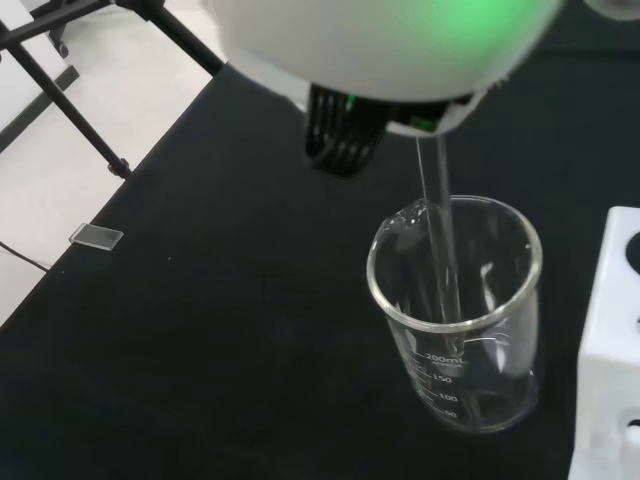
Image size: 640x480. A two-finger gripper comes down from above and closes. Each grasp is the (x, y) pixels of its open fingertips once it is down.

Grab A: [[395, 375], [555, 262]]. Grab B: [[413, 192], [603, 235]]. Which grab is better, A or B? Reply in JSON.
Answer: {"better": "A", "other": "misses"}

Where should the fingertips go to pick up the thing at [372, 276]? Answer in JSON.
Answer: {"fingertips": [[358, 315], [569, 277]]}

